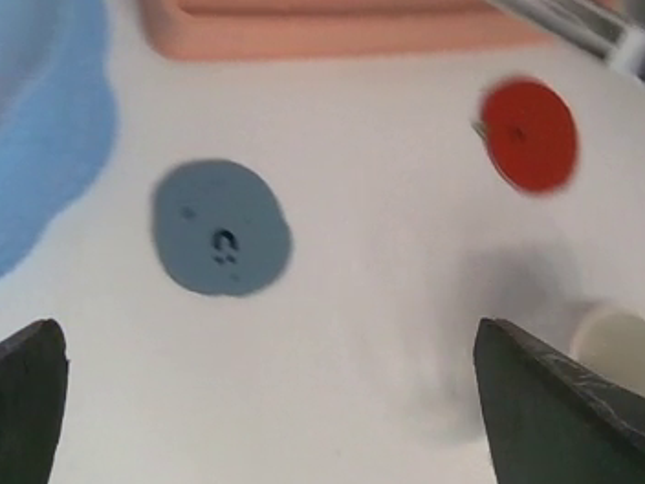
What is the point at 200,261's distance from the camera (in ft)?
1.53

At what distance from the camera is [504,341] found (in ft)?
0.43

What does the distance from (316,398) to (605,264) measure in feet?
0.78

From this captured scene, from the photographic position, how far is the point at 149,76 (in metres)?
0.48

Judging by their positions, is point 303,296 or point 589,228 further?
point 589,228

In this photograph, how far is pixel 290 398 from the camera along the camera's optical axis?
47.2 centimetres

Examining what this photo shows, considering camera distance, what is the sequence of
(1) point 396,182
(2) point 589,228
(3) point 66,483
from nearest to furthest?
(3) point 66,483 < (1) point 396,182 < (2) point 589,228

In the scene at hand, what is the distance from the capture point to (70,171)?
441mm

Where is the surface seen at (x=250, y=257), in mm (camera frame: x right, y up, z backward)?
(-45, -9, -479)

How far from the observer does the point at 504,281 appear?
0.54 m

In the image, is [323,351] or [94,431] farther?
[323,351]

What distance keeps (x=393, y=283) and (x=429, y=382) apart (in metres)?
0.07

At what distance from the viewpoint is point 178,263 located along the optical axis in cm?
46.3

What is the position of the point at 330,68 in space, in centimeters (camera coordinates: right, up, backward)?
(0.5, 11.5, -52.5)

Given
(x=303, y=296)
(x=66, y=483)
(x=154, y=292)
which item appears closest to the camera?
(x=66, y=483)

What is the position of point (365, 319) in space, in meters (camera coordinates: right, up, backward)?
(0.026, -0.049, -0.498)

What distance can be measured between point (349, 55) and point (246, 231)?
14.1 cm

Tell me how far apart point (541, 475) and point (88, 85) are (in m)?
0.40

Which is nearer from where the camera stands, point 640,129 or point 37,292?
point 37,292

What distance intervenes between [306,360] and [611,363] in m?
0.19

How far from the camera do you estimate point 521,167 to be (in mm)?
559

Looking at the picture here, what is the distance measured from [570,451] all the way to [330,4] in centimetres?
45.3

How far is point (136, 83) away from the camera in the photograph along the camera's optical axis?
47.8 cm
